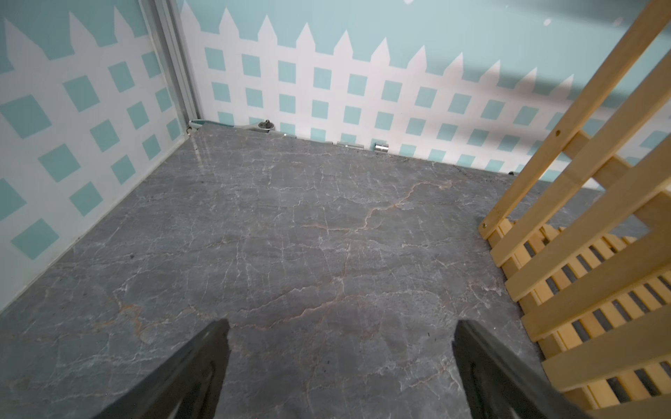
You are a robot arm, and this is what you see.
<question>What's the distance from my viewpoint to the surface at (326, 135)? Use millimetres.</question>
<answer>That's 455 mm.</answer>
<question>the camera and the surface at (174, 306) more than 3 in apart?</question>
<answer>yes</answer>
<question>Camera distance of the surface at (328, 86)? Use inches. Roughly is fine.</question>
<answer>Close to 16 in.</answer>
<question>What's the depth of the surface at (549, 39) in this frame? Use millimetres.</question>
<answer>The camera is 341 mm from the surface at (549, 39).</answer>
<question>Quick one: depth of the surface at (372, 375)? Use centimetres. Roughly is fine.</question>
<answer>About 19 cm from the camera.</answer>
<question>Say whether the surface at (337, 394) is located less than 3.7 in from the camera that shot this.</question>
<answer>no</answer>
